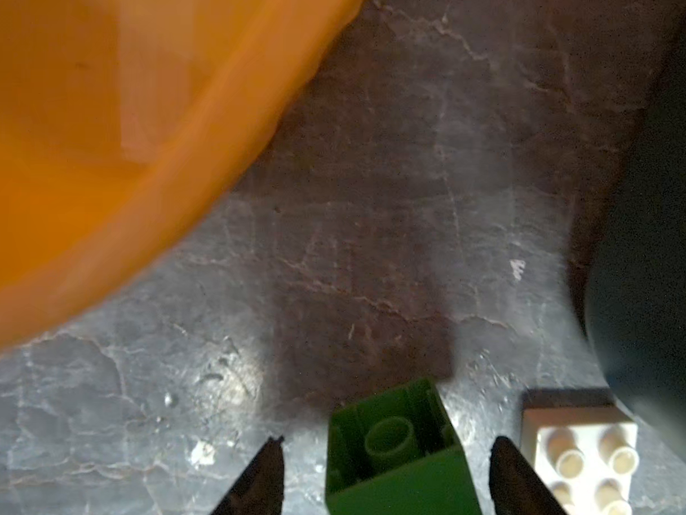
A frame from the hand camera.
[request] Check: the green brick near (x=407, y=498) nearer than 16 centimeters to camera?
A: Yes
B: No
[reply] A
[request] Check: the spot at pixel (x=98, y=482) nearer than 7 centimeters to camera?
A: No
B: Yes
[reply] A
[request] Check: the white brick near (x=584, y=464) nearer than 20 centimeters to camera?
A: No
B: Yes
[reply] B
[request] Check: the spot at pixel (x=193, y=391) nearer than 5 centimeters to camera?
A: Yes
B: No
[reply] B
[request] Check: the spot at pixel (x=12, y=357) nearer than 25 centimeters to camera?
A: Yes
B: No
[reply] A
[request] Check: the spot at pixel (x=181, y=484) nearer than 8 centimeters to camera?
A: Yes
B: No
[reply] B
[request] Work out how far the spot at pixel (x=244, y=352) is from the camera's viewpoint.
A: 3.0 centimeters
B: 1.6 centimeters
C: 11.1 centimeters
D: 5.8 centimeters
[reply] C
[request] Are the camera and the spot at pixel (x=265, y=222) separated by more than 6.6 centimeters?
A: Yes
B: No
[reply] A
